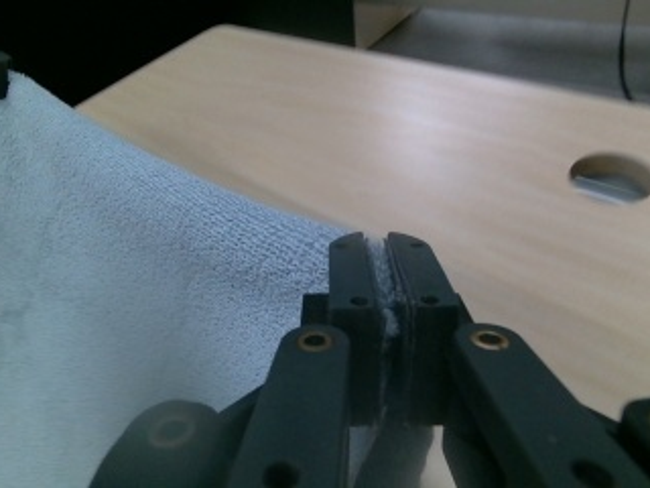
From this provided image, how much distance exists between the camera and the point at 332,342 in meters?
0.070

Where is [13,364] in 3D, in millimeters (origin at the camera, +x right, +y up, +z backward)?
(-176, -68, -251)

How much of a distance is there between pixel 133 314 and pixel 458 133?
0.861ft

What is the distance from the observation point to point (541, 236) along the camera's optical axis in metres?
0.259

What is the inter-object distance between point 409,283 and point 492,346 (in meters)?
0.022

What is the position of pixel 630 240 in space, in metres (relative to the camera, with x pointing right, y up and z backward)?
(0.173, 0.002, -0.243)

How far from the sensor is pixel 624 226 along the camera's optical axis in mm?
250

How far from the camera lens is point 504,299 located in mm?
237

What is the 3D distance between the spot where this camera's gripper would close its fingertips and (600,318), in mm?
169

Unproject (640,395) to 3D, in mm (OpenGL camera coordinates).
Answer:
(141, -68, -191)

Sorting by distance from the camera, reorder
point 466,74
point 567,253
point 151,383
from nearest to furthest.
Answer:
point 151,383
point 567,253
point 466,74

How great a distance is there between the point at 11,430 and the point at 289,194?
0.714 feet

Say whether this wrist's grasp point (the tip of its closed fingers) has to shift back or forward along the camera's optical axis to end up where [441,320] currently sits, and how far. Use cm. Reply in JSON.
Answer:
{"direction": "back", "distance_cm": 3.4}

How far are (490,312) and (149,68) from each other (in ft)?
1.731

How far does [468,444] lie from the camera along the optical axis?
6.8 cm

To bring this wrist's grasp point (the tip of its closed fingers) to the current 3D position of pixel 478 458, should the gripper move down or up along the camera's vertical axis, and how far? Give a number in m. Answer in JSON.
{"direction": "down", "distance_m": 0.023}

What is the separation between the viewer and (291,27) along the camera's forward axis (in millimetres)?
1169

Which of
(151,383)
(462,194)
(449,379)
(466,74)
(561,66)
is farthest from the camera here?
(561,66)

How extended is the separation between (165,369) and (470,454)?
0.549 ft

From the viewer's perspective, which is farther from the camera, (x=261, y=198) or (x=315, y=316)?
(x=261, y=198)

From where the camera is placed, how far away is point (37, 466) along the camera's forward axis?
0.205 metres

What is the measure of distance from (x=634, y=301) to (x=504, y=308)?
64mm

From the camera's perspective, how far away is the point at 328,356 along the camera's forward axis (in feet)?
0.219

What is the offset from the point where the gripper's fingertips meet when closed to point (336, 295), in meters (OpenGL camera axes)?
(-0.010, -0.001, 0.031)

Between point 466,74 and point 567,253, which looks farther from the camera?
point 466,74

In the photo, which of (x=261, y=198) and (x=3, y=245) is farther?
(x=261, y=198)

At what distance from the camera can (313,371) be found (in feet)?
0.209
